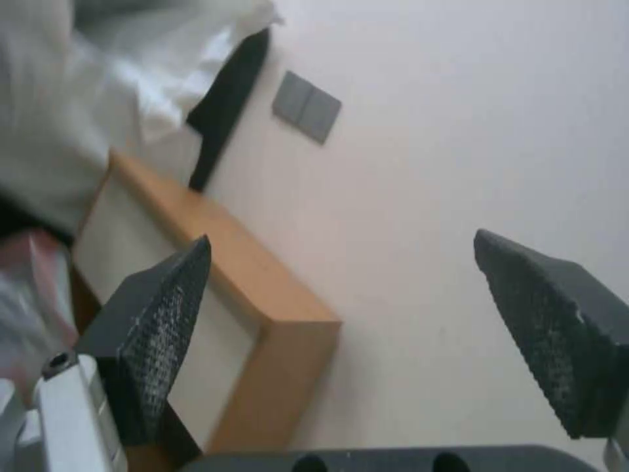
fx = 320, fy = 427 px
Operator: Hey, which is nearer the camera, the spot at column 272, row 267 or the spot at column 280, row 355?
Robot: the spot at column 280, row 355
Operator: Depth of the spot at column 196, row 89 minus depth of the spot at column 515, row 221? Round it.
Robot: approximately 15 cm
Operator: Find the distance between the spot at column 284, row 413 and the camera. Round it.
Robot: approximately 59 cm
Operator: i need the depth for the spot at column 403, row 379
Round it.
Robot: approximately 65 cm
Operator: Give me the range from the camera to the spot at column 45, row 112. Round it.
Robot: approximately 51 cm
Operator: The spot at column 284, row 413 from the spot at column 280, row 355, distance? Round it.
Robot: approximately 17 cm
